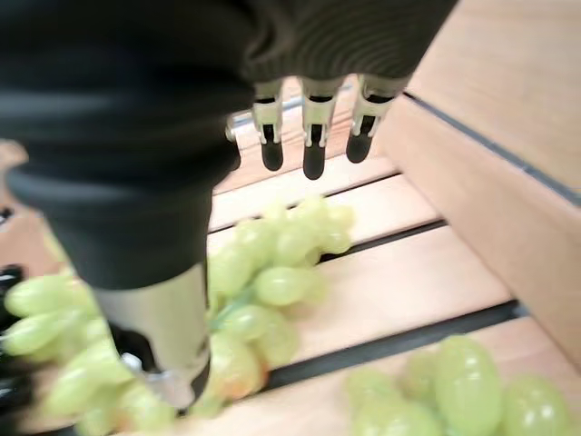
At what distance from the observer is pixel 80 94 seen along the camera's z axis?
40 millimetres

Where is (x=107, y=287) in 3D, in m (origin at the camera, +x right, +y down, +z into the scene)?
(-0.037, 0.012, 0.062)

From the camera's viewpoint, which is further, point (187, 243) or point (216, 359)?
point (216, 359)

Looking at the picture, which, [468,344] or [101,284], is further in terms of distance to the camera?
[468,344]

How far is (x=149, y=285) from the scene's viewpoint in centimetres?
6.4

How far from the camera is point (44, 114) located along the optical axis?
4.1 centimetres

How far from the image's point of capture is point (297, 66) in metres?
0.067

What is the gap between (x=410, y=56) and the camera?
0.225 ft

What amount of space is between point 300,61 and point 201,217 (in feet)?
0.136

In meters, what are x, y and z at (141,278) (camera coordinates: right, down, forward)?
(-0.029, 0.010, 0.062)

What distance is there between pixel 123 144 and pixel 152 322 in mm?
42

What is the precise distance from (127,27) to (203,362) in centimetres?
8.1

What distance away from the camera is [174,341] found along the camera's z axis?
0.074 meters

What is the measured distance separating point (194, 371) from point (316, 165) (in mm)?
122

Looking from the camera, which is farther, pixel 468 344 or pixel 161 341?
pixel 468 344

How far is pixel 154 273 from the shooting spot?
6.2 centimetres

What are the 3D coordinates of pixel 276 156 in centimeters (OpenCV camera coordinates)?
(0.0, -4.2, 16.0)

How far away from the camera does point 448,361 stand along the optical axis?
0.127m

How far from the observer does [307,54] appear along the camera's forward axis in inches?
2.47

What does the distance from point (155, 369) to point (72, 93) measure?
0.216 ft
